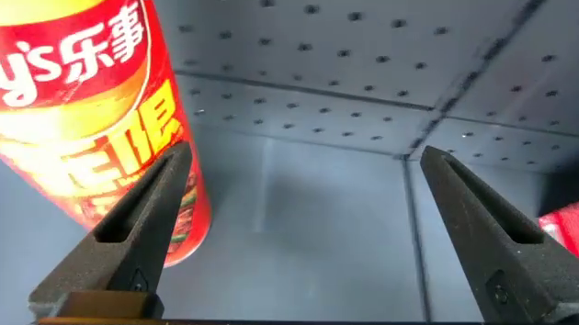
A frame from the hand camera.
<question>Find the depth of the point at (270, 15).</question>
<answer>Roughly 19.8cm.</answer>
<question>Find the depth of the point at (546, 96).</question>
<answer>Roughly 21.6cm.</answer>
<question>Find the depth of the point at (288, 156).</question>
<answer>Roughly 30.0cm.</answer>
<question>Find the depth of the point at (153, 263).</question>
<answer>Roughly 8.7cm.</answer>
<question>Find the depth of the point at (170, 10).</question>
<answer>Roughly 19.6cm.</answer>
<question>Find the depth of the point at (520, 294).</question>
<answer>Roughly 7.1cm.</answer>
